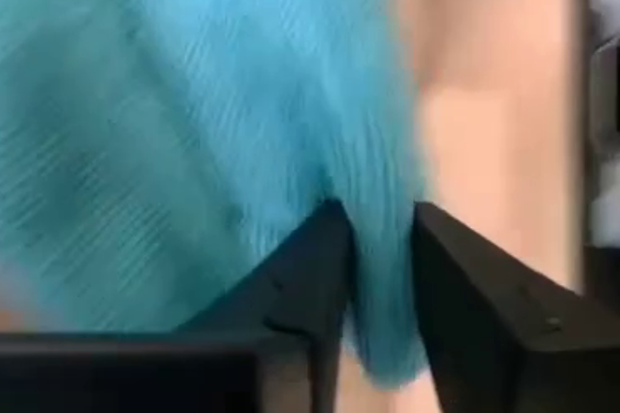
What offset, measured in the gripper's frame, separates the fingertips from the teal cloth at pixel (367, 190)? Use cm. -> 0.5cm left, 1.1cm up and 0.5cm back
